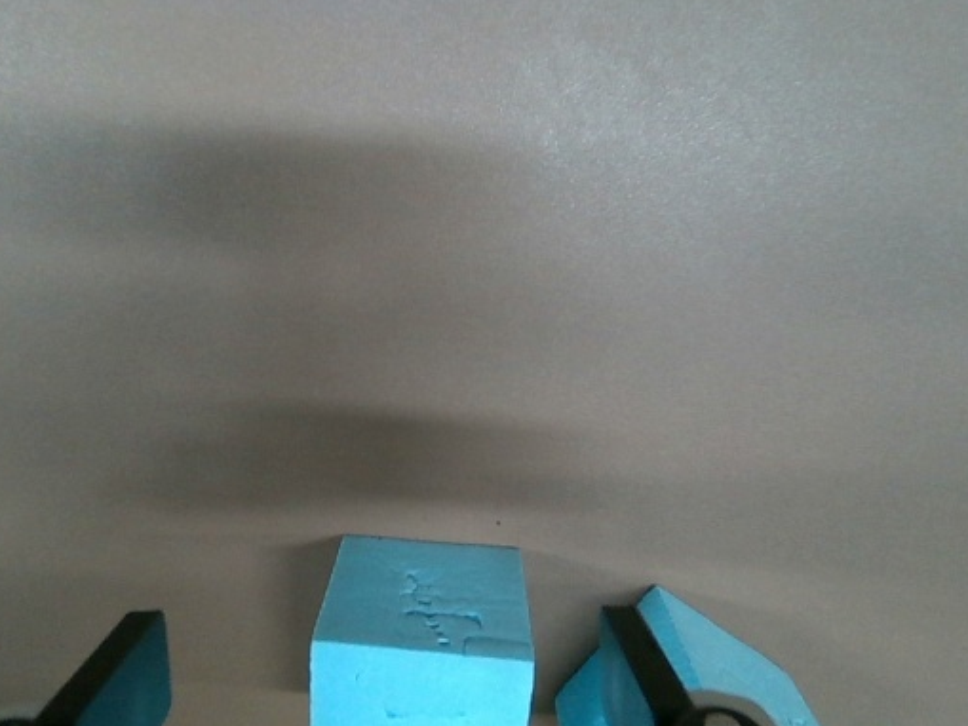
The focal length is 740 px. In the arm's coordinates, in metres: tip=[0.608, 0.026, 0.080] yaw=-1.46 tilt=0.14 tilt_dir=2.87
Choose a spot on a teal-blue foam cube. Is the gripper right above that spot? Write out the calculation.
Teal-blue foam cube: at (423, 658)
Going straight down, the gripper lands at: (412, 467)
Error right in the picture ≈ 0.006 m
Error up in the picture ≈ -0.034 m
Picture right, in the arm's axes = (cos(yaw), sin(yaw)) = (cos(-1.46), sin(-1.46)) = (0.111, -0.994)
Picture up, in the arm's axes = (-sin(yaw), cos(yaw)) = (0.994, 0.111)
Move = error right * picture right + error up * picture up = 0.006 * (0.111, -0.994) + (-0.034) * (0.994, 0.111) = (-0.033, -0.010) m
Target = tip + move = (0.608, 0.026) + (-0.033, -0.010) = (0.575, 0.016) m
Distance to move = sqrt((-0.033)^2 + (-0.010)^2) = 0.034 m
Lined up (within 0.02 m)? 0.034 >= 0.02, so no
